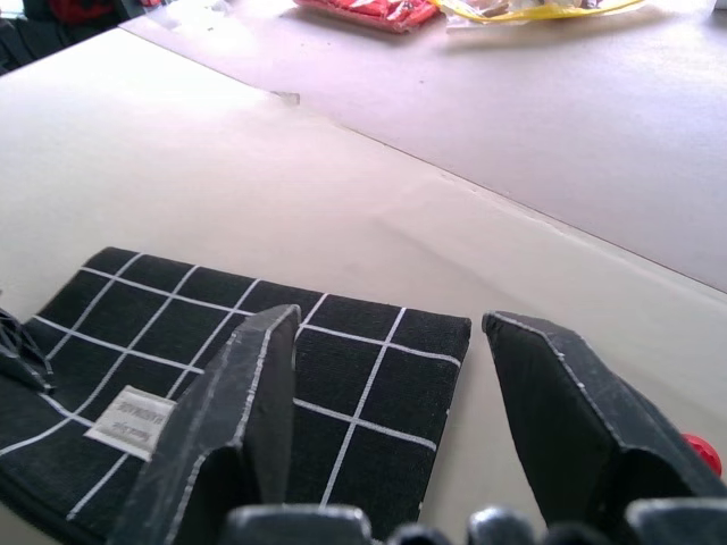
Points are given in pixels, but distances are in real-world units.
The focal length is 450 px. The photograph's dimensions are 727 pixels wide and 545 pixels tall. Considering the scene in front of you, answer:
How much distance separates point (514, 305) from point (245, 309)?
0.116 metres

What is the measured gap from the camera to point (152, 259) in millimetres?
236

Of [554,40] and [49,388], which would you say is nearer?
[49,388]

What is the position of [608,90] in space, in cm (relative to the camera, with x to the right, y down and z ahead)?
(15.7, -11.5, 28.0)

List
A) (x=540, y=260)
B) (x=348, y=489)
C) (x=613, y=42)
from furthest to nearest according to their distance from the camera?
(x=613, y=42) > (x=540, y=260) > (x=348, y=489)

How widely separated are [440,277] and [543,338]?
125 mm

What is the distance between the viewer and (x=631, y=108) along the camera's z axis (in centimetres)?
26.4

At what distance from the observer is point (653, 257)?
19.2cm

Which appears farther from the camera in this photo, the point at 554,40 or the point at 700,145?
the point at 554,40

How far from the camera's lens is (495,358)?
9.6 centimetres

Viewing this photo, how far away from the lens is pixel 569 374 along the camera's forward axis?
0.219 ft

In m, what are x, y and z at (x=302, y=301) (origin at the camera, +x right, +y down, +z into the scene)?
(-0.025, 0.013, 0.200)

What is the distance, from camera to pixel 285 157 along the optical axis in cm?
28.8

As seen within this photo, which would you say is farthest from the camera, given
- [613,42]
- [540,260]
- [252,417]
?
[613,42]

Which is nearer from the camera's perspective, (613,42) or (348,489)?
(348,489)

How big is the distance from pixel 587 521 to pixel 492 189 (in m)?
0.196

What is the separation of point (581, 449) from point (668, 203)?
0.648 ft

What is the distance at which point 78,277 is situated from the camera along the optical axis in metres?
0.234

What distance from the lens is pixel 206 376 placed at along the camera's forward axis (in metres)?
0.068

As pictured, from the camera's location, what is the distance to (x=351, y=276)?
0.208 metres

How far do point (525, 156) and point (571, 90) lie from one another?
0.077 metres

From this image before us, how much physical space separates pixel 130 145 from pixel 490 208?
0.882 feet

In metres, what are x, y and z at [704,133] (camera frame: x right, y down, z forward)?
(0.188, -0.076, 0.241)
